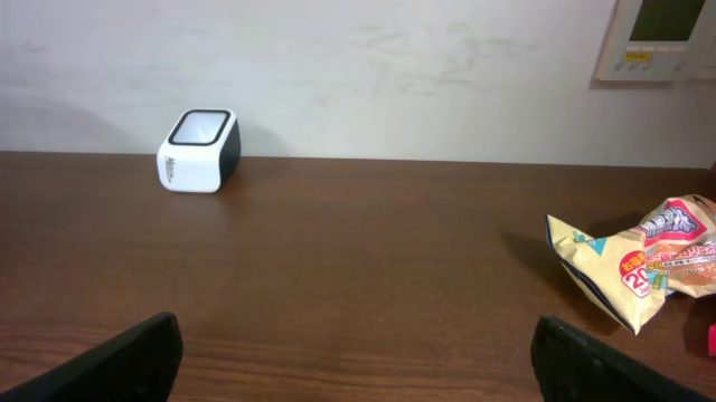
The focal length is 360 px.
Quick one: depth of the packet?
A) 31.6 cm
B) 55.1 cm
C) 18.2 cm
A)
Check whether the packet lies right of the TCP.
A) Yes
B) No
A)
